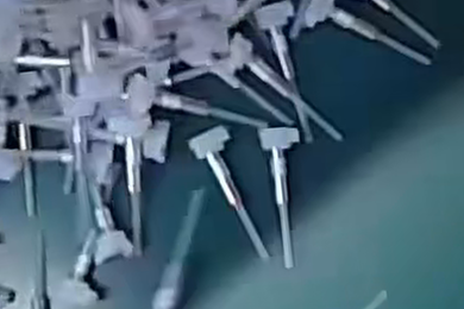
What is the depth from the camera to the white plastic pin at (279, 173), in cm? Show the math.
Edges: (285, 126), (285, 268)
Physical size across the line of sight ≈ 6.7 cm
Apparent size = 268 − 126 = 142 px
Focal length ≈ 930 px
Depth = focal length × physical size ÷ apparent size = 930 × 6.7 ÷ 142 = 43.9 cm
